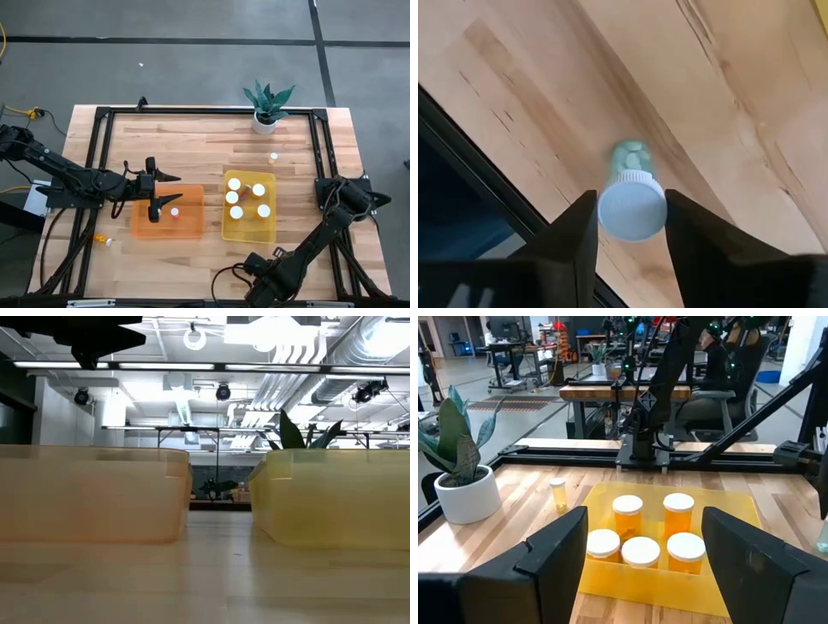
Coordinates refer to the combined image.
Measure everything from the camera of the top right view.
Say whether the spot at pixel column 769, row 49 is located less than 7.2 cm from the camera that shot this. no
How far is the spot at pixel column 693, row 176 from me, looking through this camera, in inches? 6.1 in or so.
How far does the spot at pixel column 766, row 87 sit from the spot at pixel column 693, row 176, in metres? My estimate is 0.057 m.
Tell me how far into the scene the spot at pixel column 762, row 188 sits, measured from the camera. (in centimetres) The depth is 15.6 cm.
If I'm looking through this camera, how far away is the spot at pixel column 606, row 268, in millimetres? Roughly 177 mm.
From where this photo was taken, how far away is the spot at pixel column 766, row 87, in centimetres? I'd say 13.8 cm.
